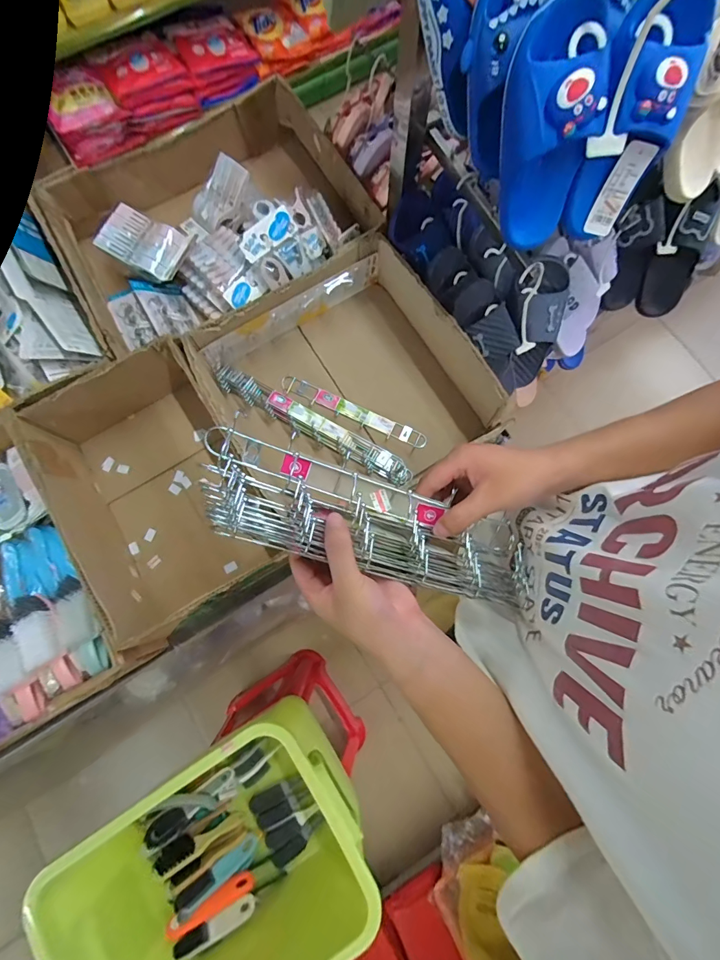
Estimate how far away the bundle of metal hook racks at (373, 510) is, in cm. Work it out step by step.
Edges: (200, 481), (526, 573)
Real size ≈ 32.8 cm
Size in pixels = √((526 - 200)² + (573 - 481)²) = 339 px
Focal length ≈ 390 px
Depth = focal length · real size / size in pixels = 390 · 32.8 / 339 = 37.7 cm
